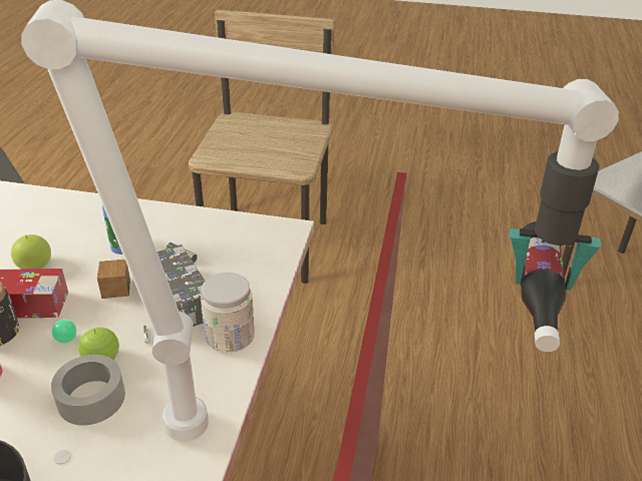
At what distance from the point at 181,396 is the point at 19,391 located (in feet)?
1.050

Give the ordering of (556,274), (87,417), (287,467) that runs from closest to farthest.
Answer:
(556,274) < (87,417) < (287,467)

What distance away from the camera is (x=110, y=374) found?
1.128 metres

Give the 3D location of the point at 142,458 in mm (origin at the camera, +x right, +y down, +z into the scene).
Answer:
(-273, 334, 1058)

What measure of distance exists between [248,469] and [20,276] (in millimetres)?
920

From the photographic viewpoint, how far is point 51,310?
4.220ft

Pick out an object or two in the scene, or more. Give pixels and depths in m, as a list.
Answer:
- cube (113, 279): 1.320 m
- jar (228, 312): 1.170 m
- ball (64, 331): 1.222 m

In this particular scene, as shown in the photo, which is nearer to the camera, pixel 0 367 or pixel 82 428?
pixel 82 428

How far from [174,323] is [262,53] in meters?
0.408

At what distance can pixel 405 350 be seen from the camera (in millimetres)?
2296

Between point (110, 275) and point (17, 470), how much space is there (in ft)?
1.389

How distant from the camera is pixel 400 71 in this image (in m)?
0.756

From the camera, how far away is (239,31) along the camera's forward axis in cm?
243.1

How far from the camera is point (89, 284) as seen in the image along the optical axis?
137.8 cm

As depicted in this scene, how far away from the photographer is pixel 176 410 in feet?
3.472

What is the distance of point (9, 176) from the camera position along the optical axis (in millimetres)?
2251

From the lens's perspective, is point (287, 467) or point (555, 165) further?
point (287, 467)

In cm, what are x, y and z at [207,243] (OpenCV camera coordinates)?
(-24.6, 0.5, 149.1)
